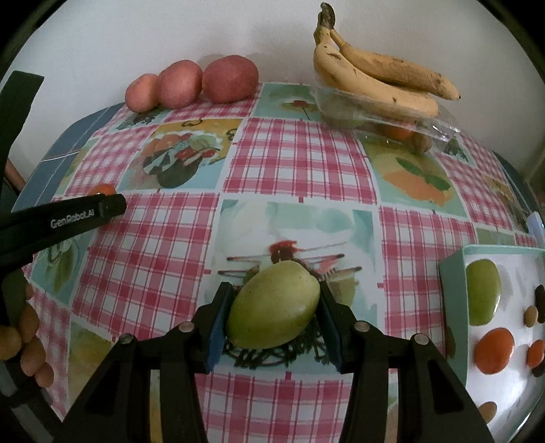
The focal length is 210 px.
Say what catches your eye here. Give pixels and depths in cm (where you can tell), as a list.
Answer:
- crinkled clear plastic bag [385, 119]
- glossy printed tablecloth [292, 163]: 17.2 cm
- smooth green mango [274, 312]: 8.5 cm

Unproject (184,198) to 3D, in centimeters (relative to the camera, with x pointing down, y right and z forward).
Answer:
(-2.9, -7.1, 15.9)

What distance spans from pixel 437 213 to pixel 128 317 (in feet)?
0.879

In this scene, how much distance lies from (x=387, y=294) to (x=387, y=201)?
0.250 feet

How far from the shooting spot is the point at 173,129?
0.693 ft

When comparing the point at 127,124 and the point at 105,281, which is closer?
the point at 105,281

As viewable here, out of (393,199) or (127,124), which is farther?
(127,124)

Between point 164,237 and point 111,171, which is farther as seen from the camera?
point 111,171

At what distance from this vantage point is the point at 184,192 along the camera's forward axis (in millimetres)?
161

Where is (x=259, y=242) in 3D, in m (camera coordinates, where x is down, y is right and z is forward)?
(0.005, -0.008, 0.141)

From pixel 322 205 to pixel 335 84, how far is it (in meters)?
0.122

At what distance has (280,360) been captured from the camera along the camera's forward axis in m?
0.107

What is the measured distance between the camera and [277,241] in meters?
0.141

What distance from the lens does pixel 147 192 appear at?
164mm

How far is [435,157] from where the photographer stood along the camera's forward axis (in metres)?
0.194

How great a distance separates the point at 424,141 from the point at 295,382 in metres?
0.271

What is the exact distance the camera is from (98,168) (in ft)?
0.619

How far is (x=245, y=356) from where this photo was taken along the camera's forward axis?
0.108 metres
